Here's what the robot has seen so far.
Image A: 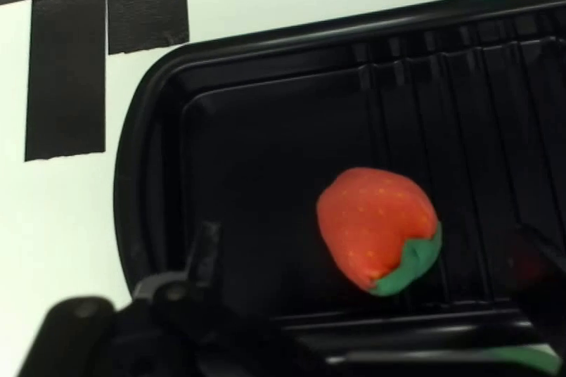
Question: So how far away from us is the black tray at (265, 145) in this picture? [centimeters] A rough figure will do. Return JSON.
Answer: {"estimate_cm": 26}

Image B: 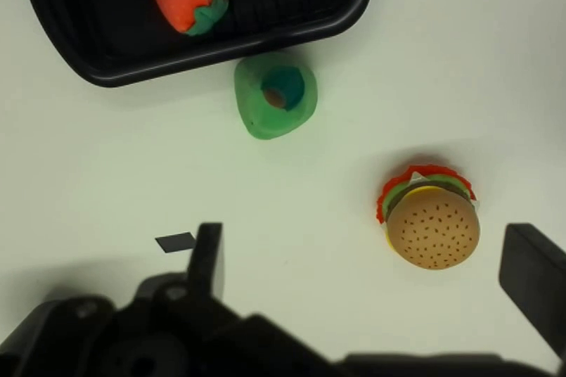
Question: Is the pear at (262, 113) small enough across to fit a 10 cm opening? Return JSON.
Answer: {"estimate": true}

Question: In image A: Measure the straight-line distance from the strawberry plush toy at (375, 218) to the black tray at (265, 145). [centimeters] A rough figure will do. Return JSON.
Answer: {"estimate_cm": 8}

